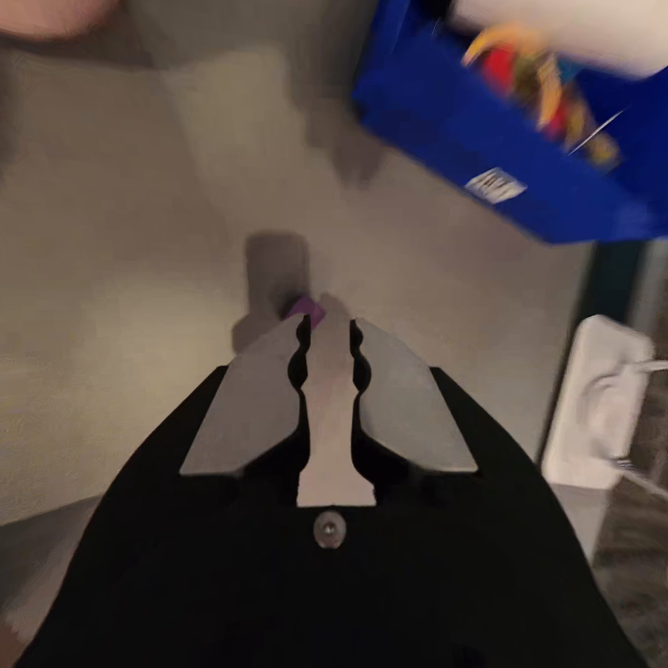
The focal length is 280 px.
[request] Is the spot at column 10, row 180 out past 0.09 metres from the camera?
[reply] Yep.
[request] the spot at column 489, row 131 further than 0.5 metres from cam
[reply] Nope.
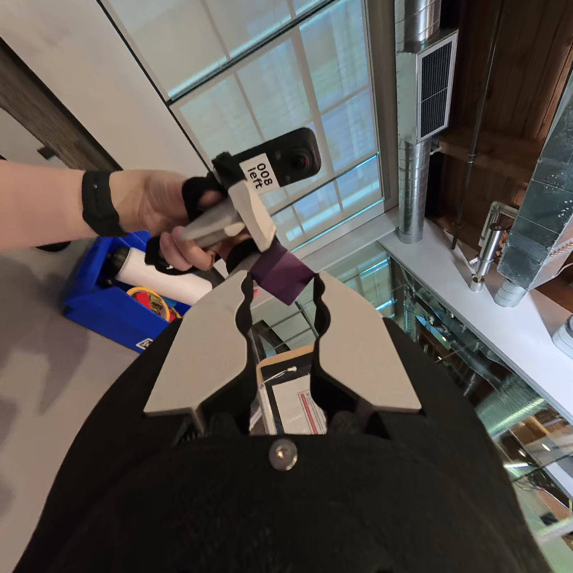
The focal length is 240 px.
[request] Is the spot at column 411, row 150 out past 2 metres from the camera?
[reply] Yep.
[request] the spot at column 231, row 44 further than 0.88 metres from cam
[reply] Yep.
